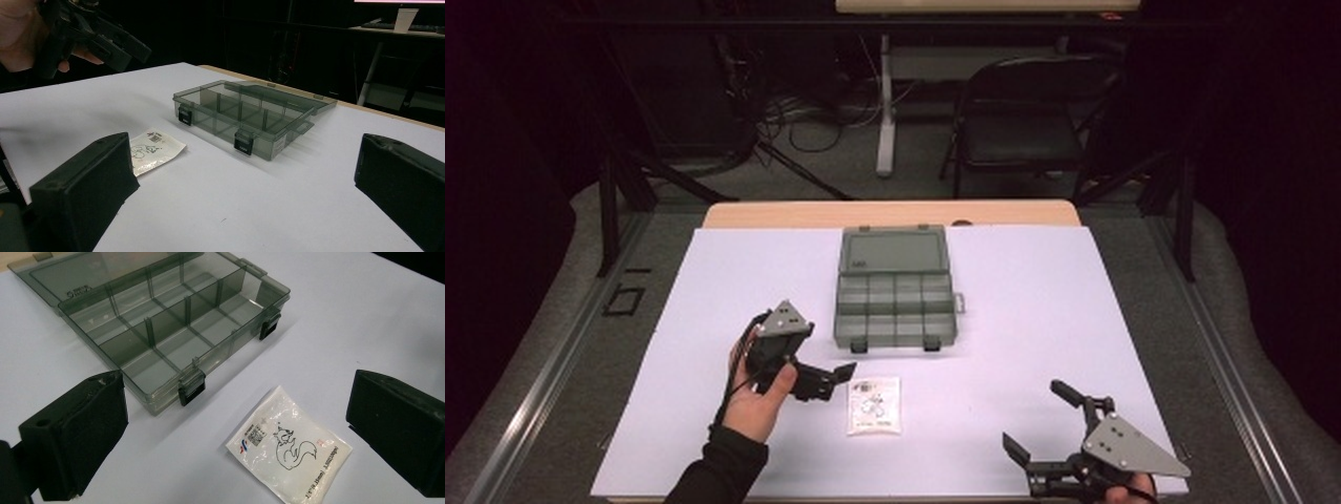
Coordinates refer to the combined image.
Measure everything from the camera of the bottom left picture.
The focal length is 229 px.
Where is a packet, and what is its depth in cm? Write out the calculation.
Location: (289, 449)
Edge pixels: (249, 416), (330, 485)
Size in the image = √((330 − 249)² + (485 − 416)²) = 106 px
Real size ≈ 8.2 cm
Distance from the camera = focal length × real size / size in the image = 229 × 8.2 / 106 = 17.7 cm
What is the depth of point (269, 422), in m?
0.202
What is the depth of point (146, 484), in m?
0.166
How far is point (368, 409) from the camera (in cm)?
7.9
